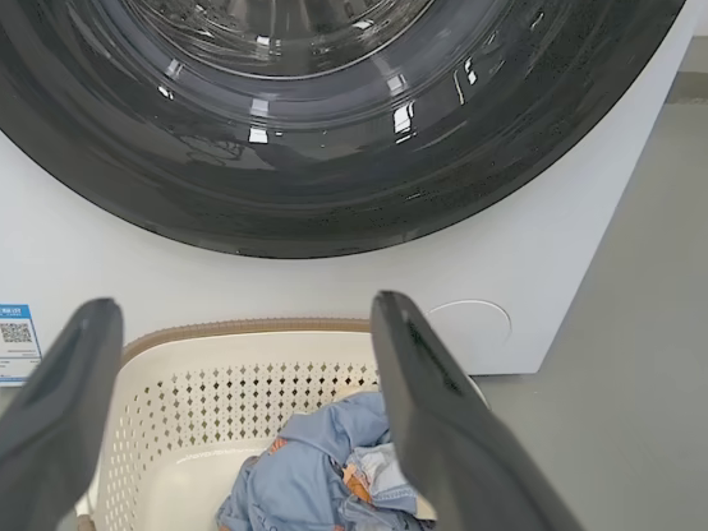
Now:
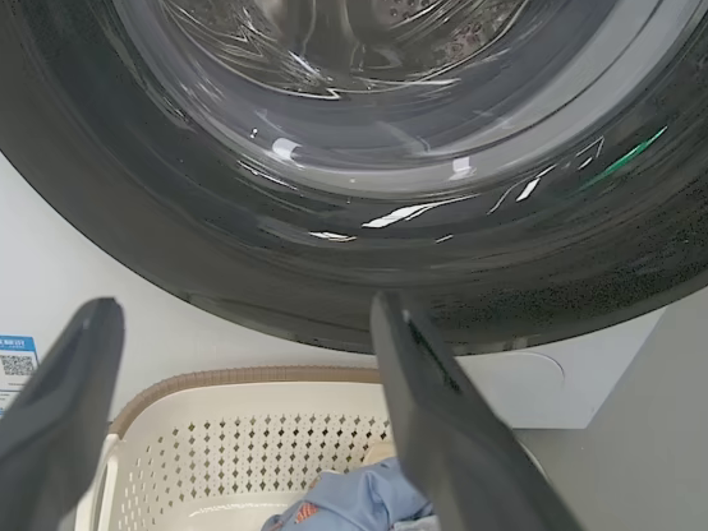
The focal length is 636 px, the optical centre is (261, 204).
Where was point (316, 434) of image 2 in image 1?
[287, 382]
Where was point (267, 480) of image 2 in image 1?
[246, 428]
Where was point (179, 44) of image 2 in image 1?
[146, 34]
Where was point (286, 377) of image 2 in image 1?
[258, 328]
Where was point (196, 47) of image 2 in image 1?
[161, 37]
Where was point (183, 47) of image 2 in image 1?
[150, 38]
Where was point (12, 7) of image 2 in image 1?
[1, 6]
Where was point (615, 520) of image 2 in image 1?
[562, 450]
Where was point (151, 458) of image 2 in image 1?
[139, 407]
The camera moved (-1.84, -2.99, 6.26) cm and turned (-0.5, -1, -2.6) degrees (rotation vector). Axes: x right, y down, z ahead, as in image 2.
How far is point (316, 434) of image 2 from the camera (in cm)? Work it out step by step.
Match in image 1: (287, 382)
Lens distortion: small
Corrected for the turn = (287, 382) rotated by (0.5, 1, 2.6) degrees = (290, 377)
Disparity in y = 377 - 434 = -57 px
Pixels from centre = 377 - 204 = 173 px
Depth = (focal length * move down - pixels from centre * move ahead) / disparity = (636 * (-2.99) - 173 * 6.26) / (-57) = (-1901.64 - 1082.98) / (-57) = -2984.62 / (-57) = 52.4 cm
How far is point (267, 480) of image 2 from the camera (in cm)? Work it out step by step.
Match in image 1: (246, 428)
Lens distortion: small
Corrected for the turn = (246, 428) rotated by (0.5, 1, 2.6) degrees = (247, 421)
Disparity in y = 421 - 480 = -59 px
Pixels from centre = 421 - 204 = 217 px
Depth = (focal length * move down - pixels from centre * move ahead) / disparity = (636 * (-2.99) - 217 * 6.26) / (-59) = (-1901.64 - 1358.42) / (-59) = -3260.06 / (-59) = 55.3 cm
